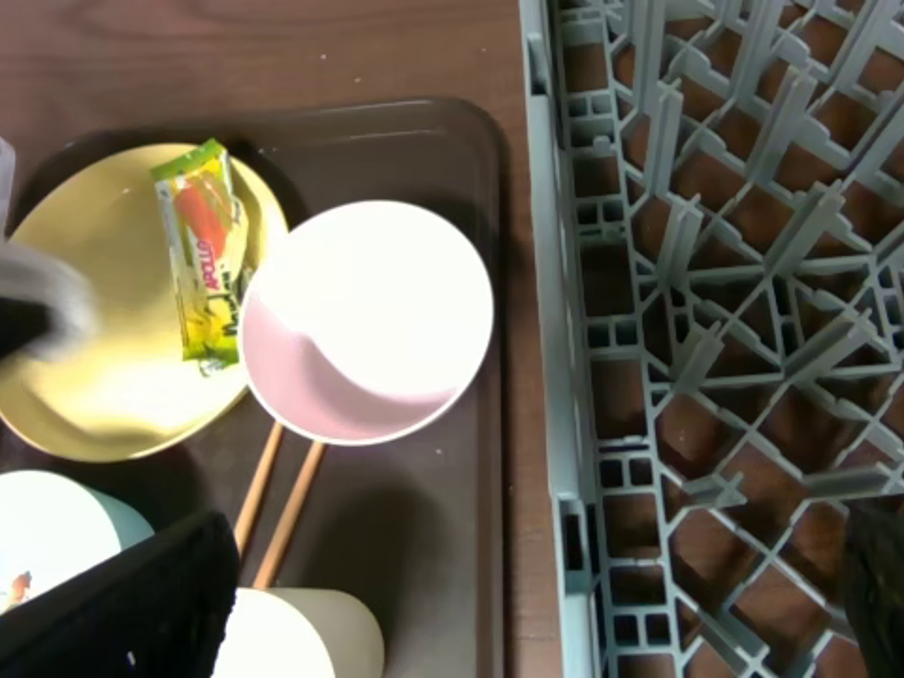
Project the fingertip-to-snack wrapper vector onto the approach axis: how long is it?
A) 46 cm
B) 27 cm
C) 78 cm
D) 16 cm
-> B) 27 cm
Lateral offset direction of the snack wrapper relative to the TCP: left or right?
A) right
B) left
-> B) left
